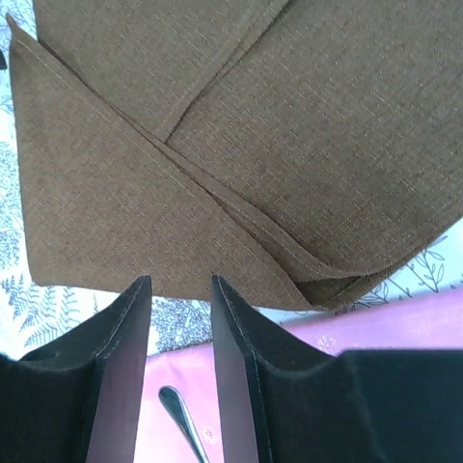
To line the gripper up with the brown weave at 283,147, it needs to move 60 millimetres to the right.
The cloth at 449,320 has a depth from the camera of 186 millimetres.
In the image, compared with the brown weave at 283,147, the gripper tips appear lower.
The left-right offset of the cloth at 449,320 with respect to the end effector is 134 millimetres to the right.
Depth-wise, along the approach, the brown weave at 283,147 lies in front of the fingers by 104 millimetres.
